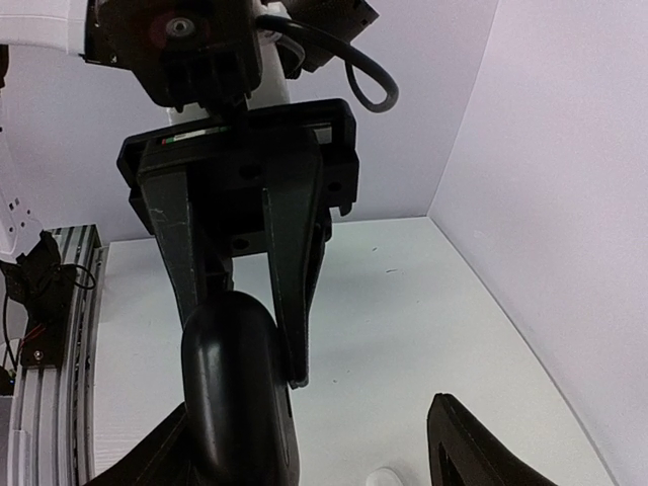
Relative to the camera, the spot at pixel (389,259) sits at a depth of 67cm.
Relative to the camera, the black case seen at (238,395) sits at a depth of 8cm.
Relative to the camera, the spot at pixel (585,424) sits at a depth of 42cm.
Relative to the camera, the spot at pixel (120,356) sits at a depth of 42cm.
